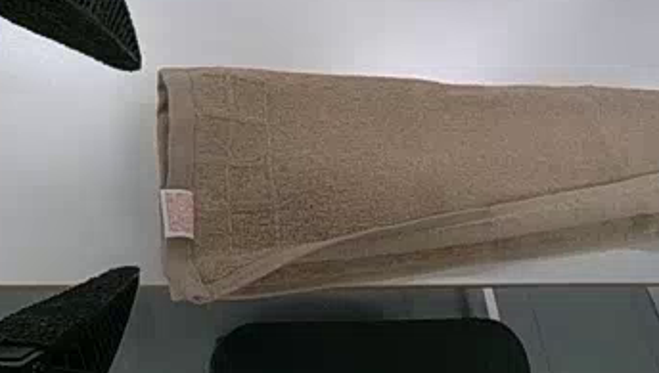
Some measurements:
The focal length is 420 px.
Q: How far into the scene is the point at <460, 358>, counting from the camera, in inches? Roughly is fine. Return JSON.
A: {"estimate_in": 30}
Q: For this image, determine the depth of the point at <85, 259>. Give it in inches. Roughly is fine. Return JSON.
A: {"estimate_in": 9}
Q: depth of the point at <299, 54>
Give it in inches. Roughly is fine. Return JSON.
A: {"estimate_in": 13}
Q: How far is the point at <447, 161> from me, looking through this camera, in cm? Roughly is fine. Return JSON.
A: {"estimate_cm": 34}
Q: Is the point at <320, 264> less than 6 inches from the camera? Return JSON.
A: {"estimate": false}
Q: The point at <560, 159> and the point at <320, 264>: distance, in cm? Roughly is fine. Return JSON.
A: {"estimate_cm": 26}
